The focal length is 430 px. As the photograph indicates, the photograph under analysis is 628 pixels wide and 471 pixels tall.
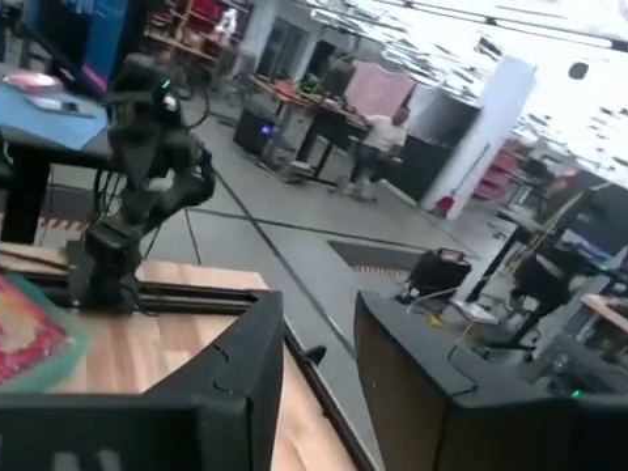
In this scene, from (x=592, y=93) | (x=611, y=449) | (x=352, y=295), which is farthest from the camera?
(x=592, y=93)

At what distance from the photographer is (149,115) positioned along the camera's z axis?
59.1 cm

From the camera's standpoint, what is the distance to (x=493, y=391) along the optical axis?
0.202 ft

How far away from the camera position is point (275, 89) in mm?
4822

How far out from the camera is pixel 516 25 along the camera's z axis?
14.527 feet

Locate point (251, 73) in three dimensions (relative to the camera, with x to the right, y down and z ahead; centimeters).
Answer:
(-84.5, -216.5, 565.1)

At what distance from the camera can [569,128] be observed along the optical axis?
4.575 metres

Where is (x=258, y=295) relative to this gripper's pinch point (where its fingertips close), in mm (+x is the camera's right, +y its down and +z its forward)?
(-135, 122, 889)

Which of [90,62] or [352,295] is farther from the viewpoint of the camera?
[352,295]

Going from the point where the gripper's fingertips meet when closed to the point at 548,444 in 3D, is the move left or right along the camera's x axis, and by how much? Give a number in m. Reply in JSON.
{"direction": "right", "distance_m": 0.021}

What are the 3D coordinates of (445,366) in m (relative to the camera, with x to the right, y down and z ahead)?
(0.020, 0.021, 0.068)

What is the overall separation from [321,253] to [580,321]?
187.7cm

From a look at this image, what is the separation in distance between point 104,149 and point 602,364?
2.813 meters

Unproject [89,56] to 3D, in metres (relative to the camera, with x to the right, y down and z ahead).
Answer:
(-0.506, -0.402, 0.914)

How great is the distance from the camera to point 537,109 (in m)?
4.786

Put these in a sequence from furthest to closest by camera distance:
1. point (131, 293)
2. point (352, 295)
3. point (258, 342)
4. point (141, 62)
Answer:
1. point (352, 295)
2. point (131, 293)
3. point (141, 62)
4. point (258, 342)

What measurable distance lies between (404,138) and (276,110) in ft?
4.922

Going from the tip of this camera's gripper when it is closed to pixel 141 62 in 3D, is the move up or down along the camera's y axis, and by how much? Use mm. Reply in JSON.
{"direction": "up", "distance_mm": 276}

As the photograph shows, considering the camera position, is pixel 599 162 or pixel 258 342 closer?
pixel 258 342

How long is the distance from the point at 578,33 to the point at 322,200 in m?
2.865

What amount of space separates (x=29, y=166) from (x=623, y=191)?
10.572 feet

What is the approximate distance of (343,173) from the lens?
5.120m

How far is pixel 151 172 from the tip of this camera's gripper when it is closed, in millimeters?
585

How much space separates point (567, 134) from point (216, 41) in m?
4.282

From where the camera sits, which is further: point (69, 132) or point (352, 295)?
point (352, 295)

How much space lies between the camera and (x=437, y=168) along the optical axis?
5.305 metres

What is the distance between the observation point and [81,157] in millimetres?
960
